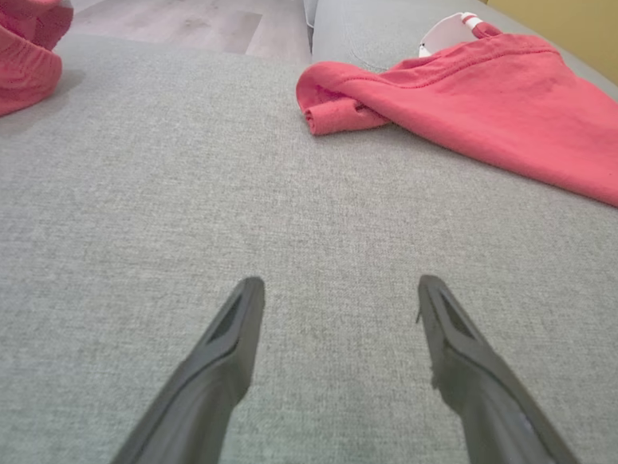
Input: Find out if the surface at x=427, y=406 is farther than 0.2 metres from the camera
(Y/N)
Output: N
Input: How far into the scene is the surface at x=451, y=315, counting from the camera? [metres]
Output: About 0.088 metres from the camera.
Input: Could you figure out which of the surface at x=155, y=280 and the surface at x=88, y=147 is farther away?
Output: The surface at x=88, y=147 is the farther one.
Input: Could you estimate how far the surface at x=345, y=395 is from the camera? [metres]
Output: Estimated at 0.129 metres.
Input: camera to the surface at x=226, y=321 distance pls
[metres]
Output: It's about 0.088 metres away.
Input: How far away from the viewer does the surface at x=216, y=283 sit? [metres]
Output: Somewhere near 0.155 metres.
